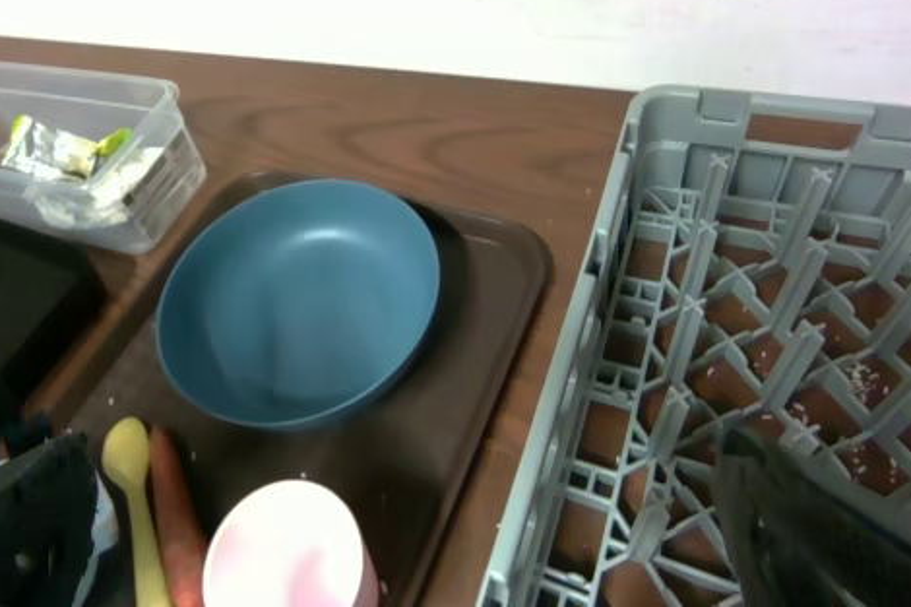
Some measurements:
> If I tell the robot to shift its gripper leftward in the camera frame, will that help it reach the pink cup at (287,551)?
yes
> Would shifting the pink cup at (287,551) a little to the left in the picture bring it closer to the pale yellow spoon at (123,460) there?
yes
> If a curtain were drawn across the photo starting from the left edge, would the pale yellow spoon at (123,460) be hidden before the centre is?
yes
